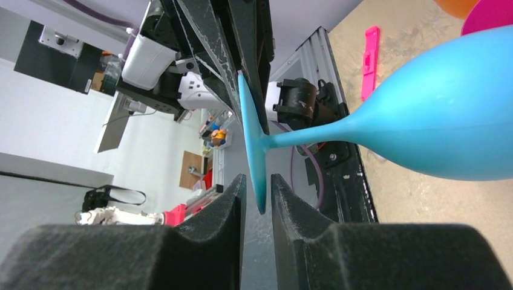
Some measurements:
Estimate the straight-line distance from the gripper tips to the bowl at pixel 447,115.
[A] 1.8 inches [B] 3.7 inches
[B] 3.7 inches

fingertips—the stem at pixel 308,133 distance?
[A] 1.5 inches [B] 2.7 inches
[A] 1.5 inches

